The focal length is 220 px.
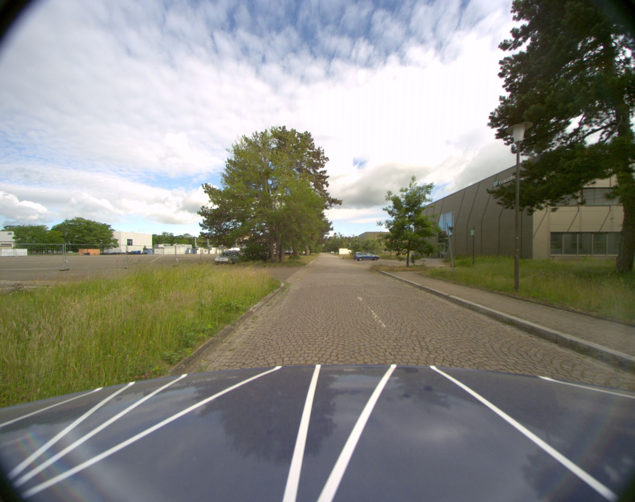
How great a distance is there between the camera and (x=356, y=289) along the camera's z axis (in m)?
9.75

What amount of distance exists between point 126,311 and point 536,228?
28.9 m

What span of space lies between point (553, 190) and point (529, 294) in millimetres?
5469

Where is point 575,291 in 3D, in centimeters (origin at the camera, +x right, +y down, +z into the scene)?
(830, 123, 721)

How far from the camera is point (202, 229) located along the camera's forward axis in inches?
1157

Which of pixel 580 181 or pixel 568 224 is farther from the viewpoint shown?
pixel 568 224

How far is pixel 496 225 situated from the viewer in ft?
82.0

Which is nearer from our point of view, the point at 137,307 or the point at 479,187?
the point at 137,307

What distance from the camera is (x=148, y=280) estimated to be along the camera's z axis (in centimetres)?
659

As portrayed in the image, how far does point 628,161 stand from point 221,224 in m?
30.3

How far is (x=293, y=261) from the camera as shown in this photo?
26603 mm

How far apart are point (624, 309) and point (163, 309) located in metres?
10.1

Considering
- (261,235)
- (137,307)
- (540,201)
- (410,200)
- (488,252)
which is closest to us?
(137,307)

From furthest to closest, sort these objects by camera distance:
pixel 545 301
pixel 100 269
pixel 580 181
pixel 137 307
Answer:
pixel 100 269 > pixel 580 181 > pixel 545 301 > pixel 137 307

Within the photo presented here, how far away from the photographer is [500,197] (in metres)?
12.1

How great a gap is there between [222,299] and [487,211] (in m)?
31.3

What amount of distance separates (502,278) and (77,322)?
13.3 meters

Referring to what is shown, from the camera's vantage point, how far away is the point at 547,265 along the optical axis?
57.2 ft

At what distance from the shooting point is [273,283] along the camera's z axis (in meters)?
9.74

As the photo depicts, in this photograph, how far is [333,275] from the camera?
15.1 metres

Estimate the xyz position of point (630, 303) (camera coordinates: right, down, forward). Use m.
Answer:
(7.96, 1.27, 5.68)

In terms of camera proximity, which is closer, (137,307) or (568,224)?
(137,307)

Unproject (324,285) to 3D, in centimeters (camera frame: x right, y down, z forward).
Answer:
(26, 155, 1075)
